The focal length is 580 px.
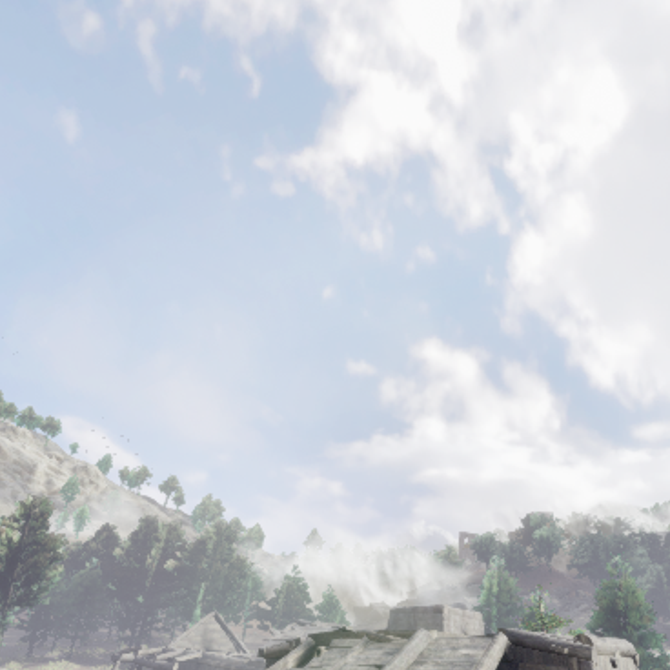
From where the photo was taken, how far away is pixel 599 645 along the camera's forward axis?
13.8m

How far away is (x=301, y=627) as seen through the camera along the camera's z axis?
4423cm

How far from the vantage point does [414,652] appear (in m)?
15.0

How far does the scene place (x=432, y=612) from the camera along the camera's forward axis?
35.1m

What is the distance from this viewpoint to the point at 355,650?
16.5 m

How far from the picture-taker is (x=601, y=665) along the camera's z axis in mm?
13709

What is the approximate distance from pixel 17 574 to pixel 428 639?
40143mm

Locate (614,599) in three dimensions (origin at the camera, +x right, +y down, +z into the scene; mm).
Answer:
(16981, 16338, 31670)

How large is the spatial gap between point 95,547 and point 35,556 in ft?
124

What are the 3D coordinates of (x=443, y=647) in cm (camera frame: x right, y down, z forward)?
(309, 895, 1515)

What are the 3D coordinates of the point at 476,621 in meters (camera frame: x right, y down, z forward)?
(9.96, 20.44, 37.55)

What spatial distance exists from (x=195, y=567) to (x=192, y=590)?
249 centimetres

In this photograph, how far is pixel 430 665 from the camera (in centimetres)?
1431

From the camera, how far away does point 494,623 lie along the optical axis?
49423 millimetres

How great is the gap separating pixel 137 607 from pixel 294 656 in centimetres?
5554

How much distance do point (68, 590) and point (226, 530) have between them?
17.0 m

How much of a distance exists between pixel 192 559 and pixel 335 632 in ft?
167

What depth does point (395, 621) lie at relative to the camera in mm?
36434
